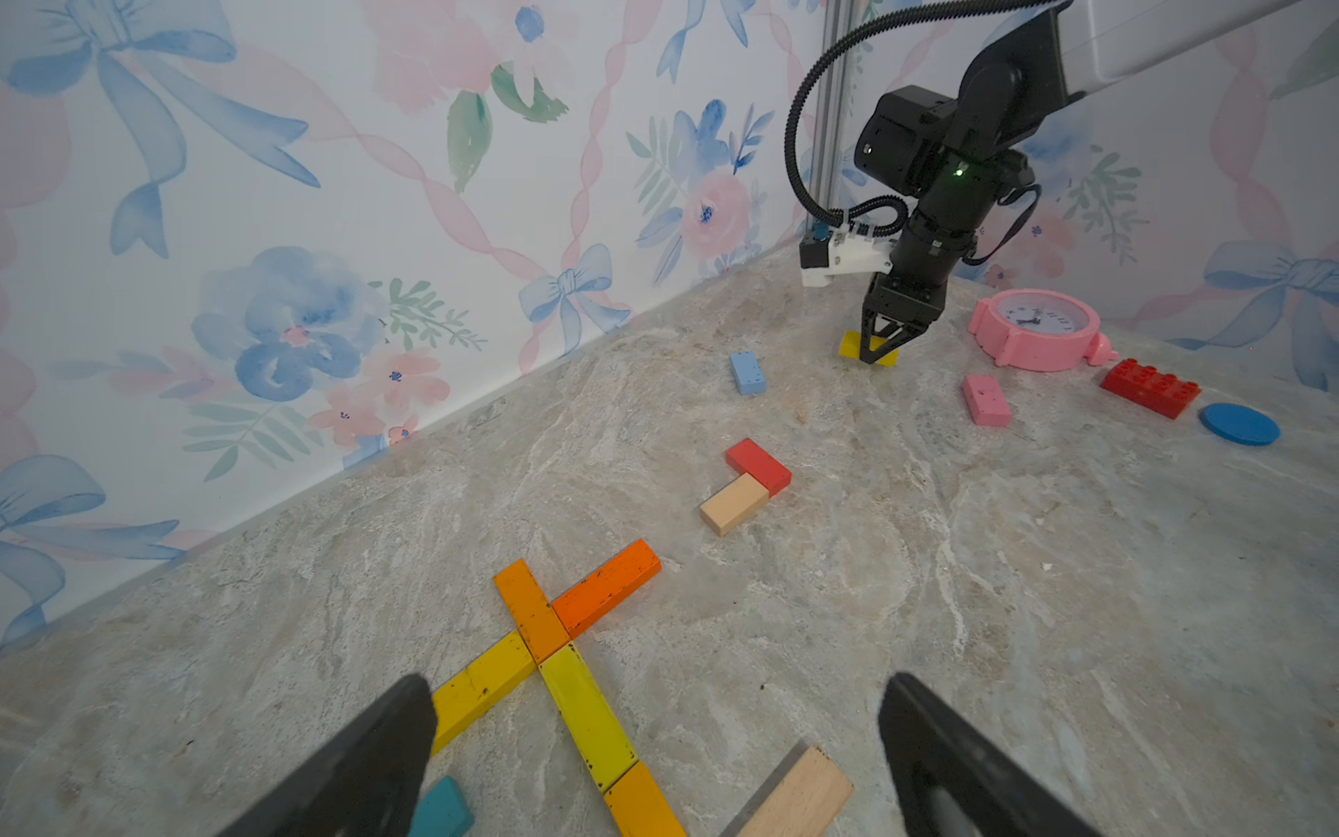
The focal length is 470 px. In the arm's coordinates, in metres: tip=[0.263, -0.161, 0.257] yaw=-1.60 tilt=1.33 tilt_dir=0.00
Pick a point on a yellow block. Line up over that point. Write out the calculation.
Yellow block: pixel (593, 725)
Where the gripper would land: below the image
Gap right in the image ≈ -0.071 m
Gap up in the image ≈ 0.072 m
Image right, in the arm's axes = (cos(yaw), sin(yaw)) = (cos(-1.60), sin(-1.60)) = (-0.029, -1.000)
Image up, in the arm's axes = (-sin(yaw), cos(yaw)) = (1.000, -0.029)
Move = gap right * image right + gap up * image up = -0.071 * (-0.029, -1.000) + 0.072 * (1.000, -0.029) = (0.074, 0.069) m
New position = tip + move = (0.263, -0.161) + (0.074, 0.069) = (0.337, -0.092) m
Length of the move = sqrt(0.074^2 + 0.069^2) = 0.101 m
Lined up already (within 0.02 m)? 0.101 >= 0.02, so no
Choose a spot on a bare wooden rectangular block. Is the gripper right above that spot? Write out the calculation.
Bare wooden rectangular block: pixel (741, 498)
Where the gripper would land: below the image
Gap right in the image ≈ 0.048 m
Gap up in the image ≈ 0.240 m
Image right, in the arm's axes = (cos(yaw), sin(yaw)) = (cos(-1.60), sin(-1.60)) = (-0.029, -1.000)
Image up, in the arm's axes = (-sin(yaw), cos(yaw)) = (1.000, -0.029)
Move = gap right * image right + gap up * image up = 0.048 * (-0.029, -1.000) + 0.240 * (1.000, -0.029) = (0.239, -0.055) m
New position = tip + move = (0.263, -0.161) + (0.239, -0.055) = (0.502, -0.216) m
Length of the move = sqrt(0.239^2 + (-0.055)^2) = 0.245 m
Lined up (within 0.02 m)? 0.245 >= 0.02, so no
